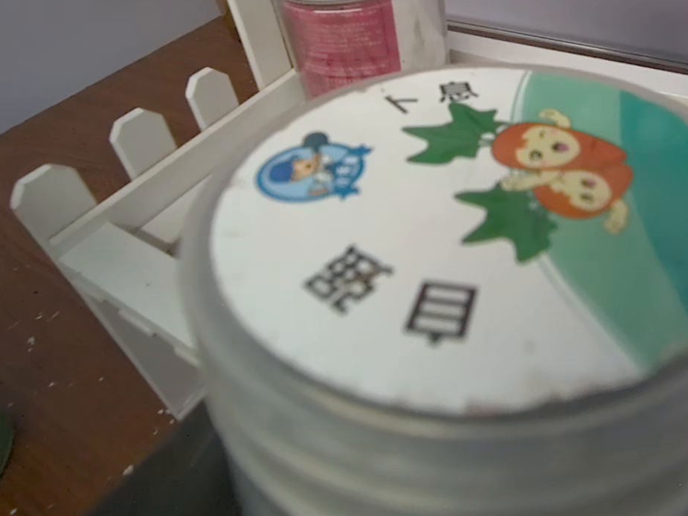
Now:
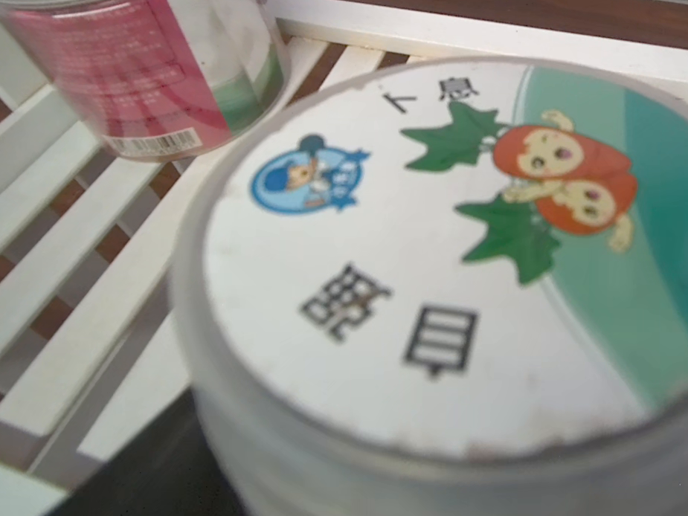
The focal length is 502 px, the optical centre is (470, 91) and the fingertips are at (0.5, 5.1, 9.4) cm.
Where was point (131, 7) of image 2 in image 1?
[369, 10]
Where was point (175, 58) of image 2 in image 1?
[387, 54]
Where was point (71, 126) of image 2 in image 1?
[297, 104]
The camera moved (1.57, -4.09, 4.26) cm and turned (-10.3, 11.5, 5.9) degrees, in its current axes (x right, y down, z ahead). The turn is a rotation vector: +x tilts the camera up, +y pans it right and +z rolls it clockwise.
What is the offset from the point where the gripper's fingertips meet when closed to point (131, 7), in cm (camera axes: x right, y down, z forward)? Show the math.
Same point in image 1: (369, 10)
Lens distortion: small
Without the rotation = (369, 10) rotated by (10.3, -11.5, -5.9) degrees = (236, -78)
Parallax in x = 236 - 131 = 105 px
Pixels from centre = 236 - 470 = -234 px
Depth = (focal length × move right - pixels from centre × move ahead) / parallax = (502 × 1.57 - (-234) × 4.26) / 105 = (788.14 - (-996.84)) / 105 = 1784.98 / 105 = 17.0 cm
Right of the camera ≈ -11.6 cm
Down from the camera ≈ -2.7 cm
Offset = (right, down, depth) - fingertips = (-11.6, -2.7, 17.0) - (0.5, 5.1, 9.4) = (-12.1, -7.8, 7.6) cm
Between the fingers? no
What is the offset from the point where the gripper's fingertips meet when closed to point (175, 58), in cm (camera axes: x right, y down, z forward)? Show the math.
Same point in image 1: (387, 54)
Lens distortion: small
Without the rotation = (387, 54) rotated by (10.3, -11.5, -5.9) degrees = (265, -29)
Parallax in x = 265 - 175 = 90 px
Pixels from centre = 265 - 470 = -205 px
Depth = (focal length × move right - pixels from centre × move ahead) / parallax = (502 × 1.57 - (-205) × 4.26) / 90 = (788.14 - (-873.3)) / 90 = 1661.44 / 90 = 18.5 cm
Right of the camera = (x - centre x) × depth / focal length = (175 - 470) × 18.5 / 502 = -10.9 cm
Down from the camera = (y - centre y) × depth / focal length = (58 - 91) × 18.5 / 502 = -1.2 cm
Offset = (right, down, depth) - fingertips = (-10.9, -1.2, 18.5) - (0.5, 5.1, 9.4) = (-11.4, -6.3, 9.1) cm
Between the fingers? no
